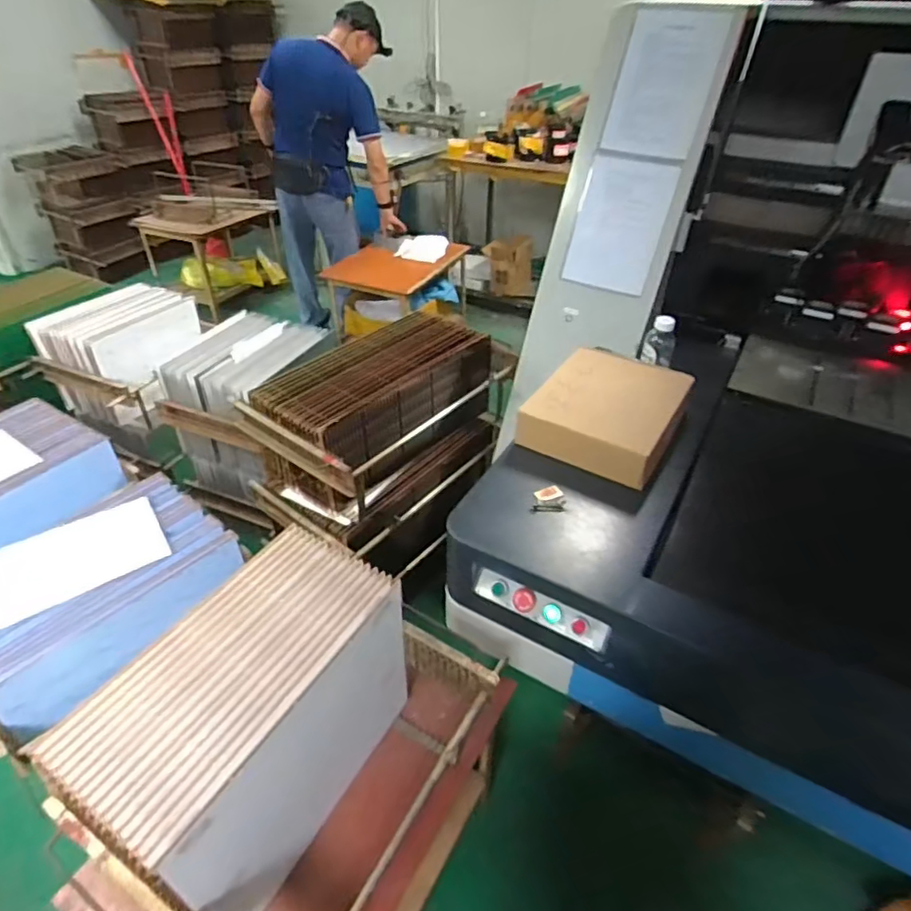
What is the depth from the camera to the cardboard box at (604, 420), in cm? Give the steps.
Opposite edges: (519, 407), (660, 460)
Physical size across the view ≈ 31.6 cm
Size in the image = √((660 − 519)² + (460 − 407)²) = 151 px
Focal length ≈ 580 px
Depth = focal length × physical size ÷ size in the image = 580 × 31.6 ÷ 151 = 121.4 cm
